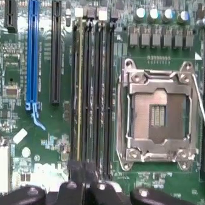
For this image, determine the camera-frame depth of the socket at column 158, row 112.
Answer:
23.4 cm.
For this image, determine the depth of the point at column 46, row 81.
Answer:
21.4 cm.
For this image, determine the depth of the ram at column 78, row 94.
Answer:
21.8 cm.
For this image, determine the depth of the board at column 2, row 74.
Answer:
20.5 cm.
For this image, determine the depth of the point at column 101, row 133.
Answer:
22.4 cm.
